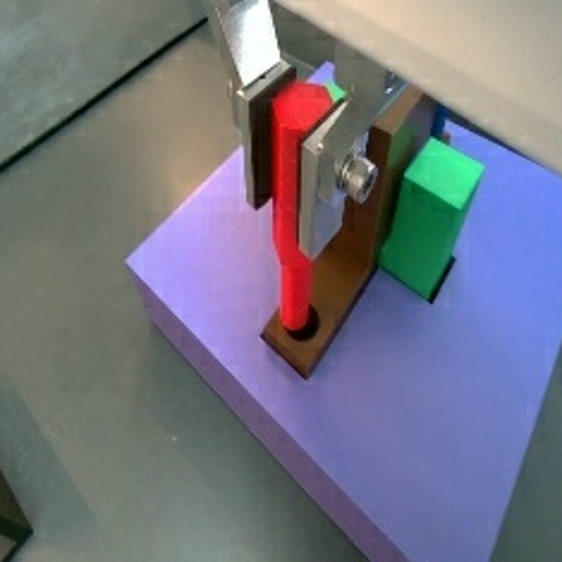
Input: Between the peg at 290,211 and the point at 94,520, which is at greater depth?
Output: The point at 94,520.
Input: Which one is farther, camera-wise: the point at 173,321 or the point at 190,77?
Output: The point at 190,77.
